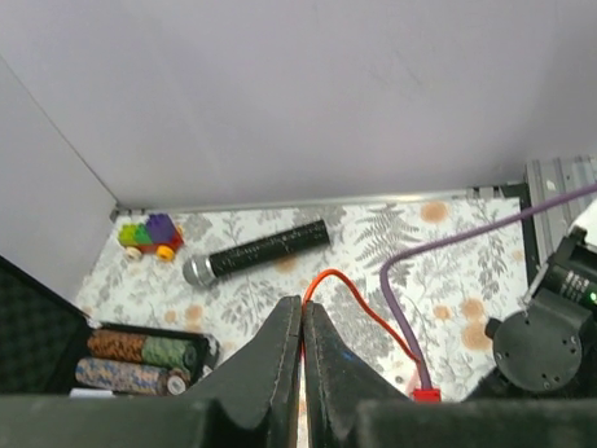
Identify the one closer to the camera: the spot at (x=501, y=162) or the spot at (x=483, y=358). spot at (x=483, y=358)
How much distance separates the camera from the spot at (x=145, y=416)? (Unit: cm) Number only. 3.3
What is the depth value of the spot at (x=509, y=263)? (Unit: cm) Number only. 68.1
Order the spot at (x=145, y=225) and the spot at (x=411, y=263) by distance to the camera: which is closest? spot at (x=411, y=263)
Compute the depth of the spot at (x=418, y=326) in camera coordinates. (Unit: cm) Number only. 65.6
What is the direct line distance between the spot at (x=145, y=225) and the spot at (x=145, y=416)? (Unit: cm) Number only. 84.1
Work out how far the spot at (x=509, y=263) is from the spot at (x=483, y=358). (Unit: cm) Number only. 14.6
